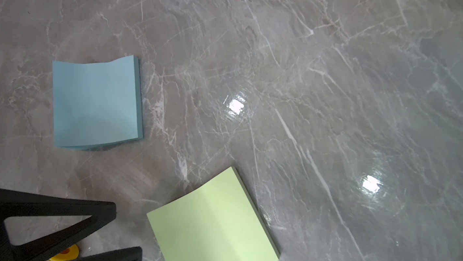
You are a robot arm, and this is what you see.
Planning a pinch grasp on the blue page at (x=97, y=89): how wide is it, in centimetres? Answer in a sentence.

A grasp on the blue page at (x=97, y=89) requires a jaw opening of about 7.7 centimetres.

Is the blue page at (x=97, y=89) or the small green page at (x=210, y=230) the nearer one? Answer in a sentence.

Of the blue page at (x=97, y=89) and the small green page at (x=210, y=230), the shallower in depth is the small green page.

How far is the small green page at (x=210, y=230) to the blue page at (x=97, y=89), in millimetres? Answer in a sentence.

Measured in 3D, the distance from the small green page at (x=210, y=230) to the blue page at (x=97, y=89) is 169 millimetres.

